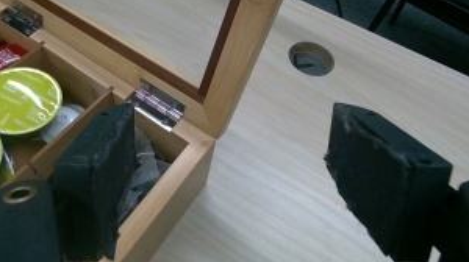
[request] Quick check: width of the metal hinge at pixel x=155, y=103? (in cm) Return JSON.
[reply] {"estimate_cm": 2.0}
[request] Sanity check: how long is the metal hinge at pixel x=155, y=103 really? (in cm) Return JSON.
[reply] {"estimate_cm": 3.7}
